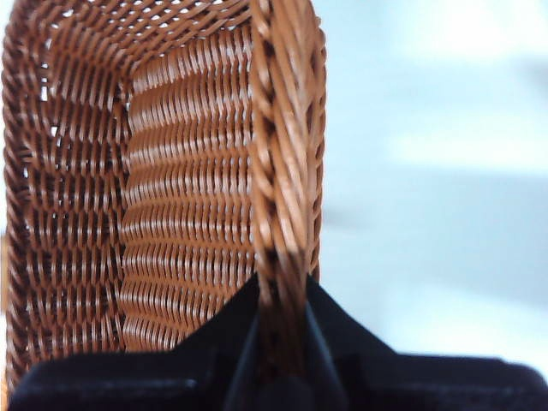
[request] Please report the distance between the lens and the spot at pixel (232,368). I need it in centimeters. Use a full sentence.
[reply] Measured from the camera, the spot at pixel (232,368) is 7.6 centimeters away.
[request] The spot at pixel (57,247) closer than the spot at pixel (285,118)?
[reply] no
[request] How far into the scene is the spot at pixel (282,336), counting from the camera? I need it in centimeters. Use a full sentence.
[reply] The range from the camera to the spot at pixel (282,336) is 10.4 centimeters.
